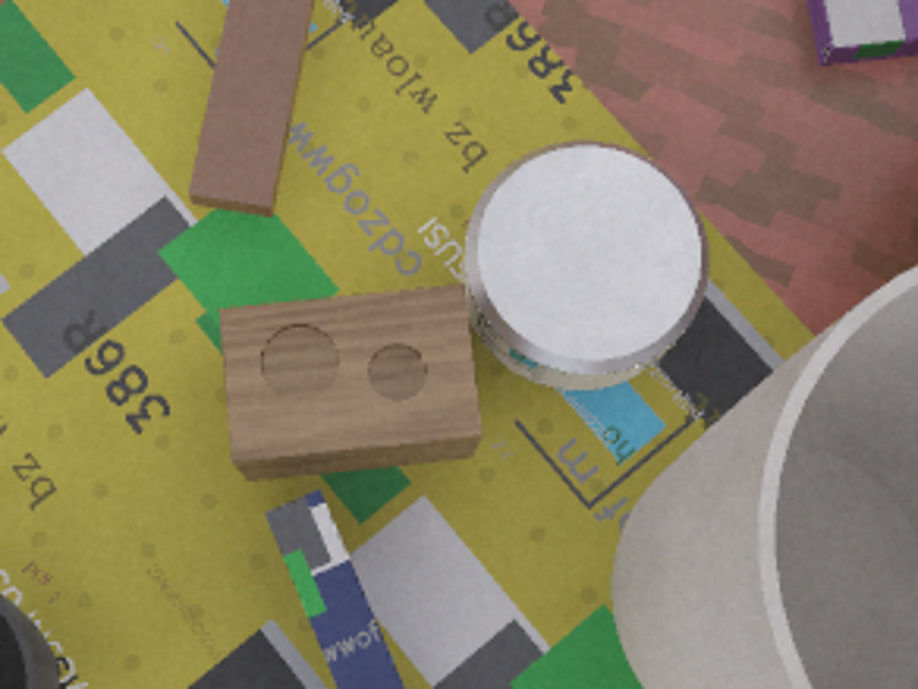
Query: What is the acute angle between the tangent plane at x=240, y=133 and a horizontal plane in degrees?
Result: approximately 0 degrees
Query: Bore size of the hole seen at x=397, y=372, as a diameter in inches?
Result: approximately 0.8 inches
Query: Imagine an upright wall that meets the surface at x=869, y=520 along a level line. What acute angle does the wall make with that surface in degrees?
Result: approximately 90 degrees
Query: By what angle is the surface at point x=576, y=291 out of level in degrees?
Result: approximately 0 degrees
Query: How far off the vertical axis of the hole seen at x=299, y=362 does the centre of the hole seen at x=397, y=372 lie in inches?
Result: approximately 1.3 inches
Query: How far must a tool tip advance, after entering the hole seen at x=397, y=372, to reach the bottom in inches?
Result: approximately 0.2 inches
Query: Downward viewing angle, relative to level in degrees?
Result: approximately 75 degrees
